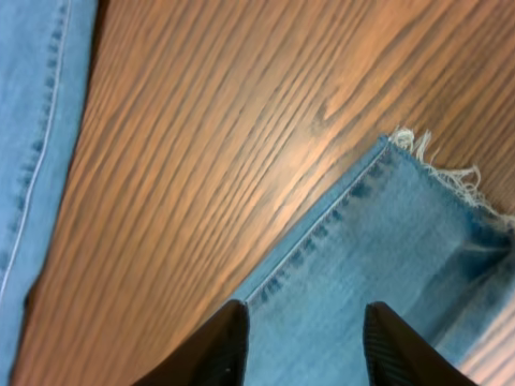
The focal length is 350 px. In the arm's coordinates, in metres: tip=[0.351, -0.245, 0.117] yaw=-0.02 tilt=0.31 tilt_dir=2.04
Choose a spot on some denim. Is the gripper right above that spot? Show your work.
Denim: at (27, 35)
Going straight down, the gripper lands at: (335, 215)
Error right in the image ≈ -0.213 m
Error up in the image ≈ 0.117 m
Image right, in the arm's axes = (cos(yaw), sin(yaw)) = (cos(-0.02), sin(-0.02)) = (1.000, -0.020)
Image up, in the arm's axes = (-sin(yaw), cos(yaw)) = (0.020, 1.000)
Move = error right × image right + error up × image up = -0.213 × (1.000, -0.020) + 0.117 × (0.020, 1.000) = (-0.211, 0.121) m
Goal = tip + move = (0.351, -0.245) + (-0.211, 0.121) = (0.140, -0.124) m
Length of the move = √((-0.211)² + 0.121²) = 0.243 m
Lined up (within 0.02 m)? 0.243 ≥ 0.02, so no
